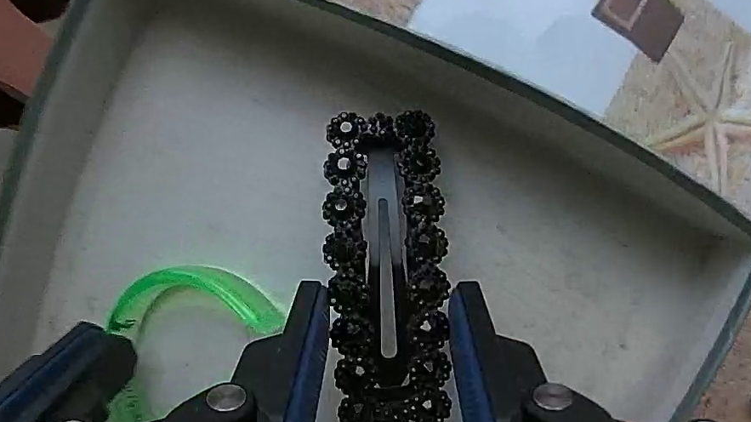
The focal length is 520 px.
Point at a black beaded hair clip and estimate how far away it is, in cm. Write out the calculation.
Position in the image: (383, 207)
Edge pixels: (334, 273), (440, 267)
Apparent size = √((440 - 334)² + (273 - 267)²) = 106 px
Real size ≈ 2.6 cm
Distance from the camera = focal length · real size / apparent size = 520 · 2.6 / 106 = 12.8 cm
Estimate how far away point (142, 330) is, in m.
0.17
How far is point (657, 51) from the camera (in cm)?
13.5
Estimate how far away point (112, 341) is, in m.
0.15
